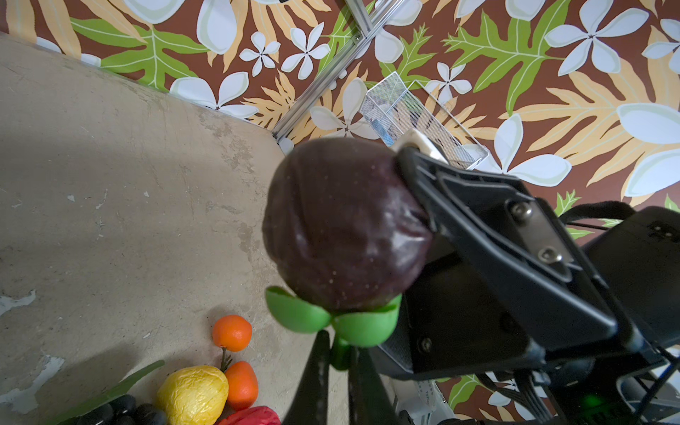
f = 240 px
what is distance of the surface at (344,395) to the camera
[a] 0.384m
[b] 0.706m
[c] 1.295m
a

What's the camera's distance to the surface at (519,328)?
[a] 0.045m
[b] 0.092m
b

For this photo, is the calyx at (305,312) or the surface at (186,211) closer to the camera?
[a] the surface at (186,211)
[b] the calyx at (305,312)
b

Between the surface at (594,129) and the calyx at (305,312), what's the distance?
[a] 1.020m
[b] 0.676m
b

How far back from the lens is the surface at (355,100)?
[a] 0.442m
[b] 1.772m
[c] 0.702m
[d] 1.115m
c

